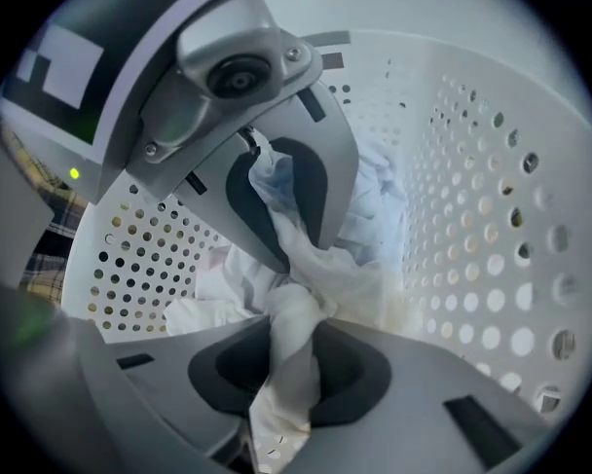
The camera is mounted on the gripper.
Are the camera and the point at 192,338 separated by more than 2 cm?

yep

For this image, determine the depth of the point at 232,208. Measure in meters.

0.089 m

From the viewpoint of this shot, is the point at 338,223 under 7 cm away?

nope

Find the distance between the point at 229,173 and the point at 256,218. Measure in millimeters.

36 mm

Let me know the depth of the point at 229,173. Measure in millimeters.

75 mm

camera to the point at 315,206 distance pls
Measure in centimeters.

10.3 cm

